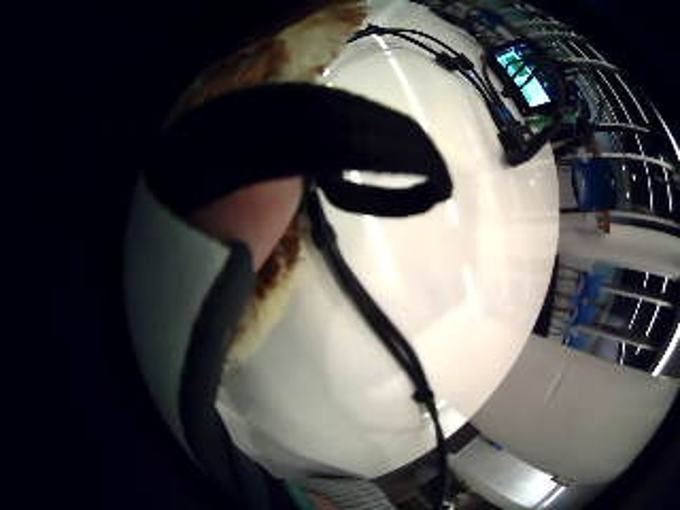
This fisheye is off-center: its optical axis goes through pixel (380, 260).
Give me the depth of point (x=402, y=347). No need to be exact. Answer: 9 centimeters
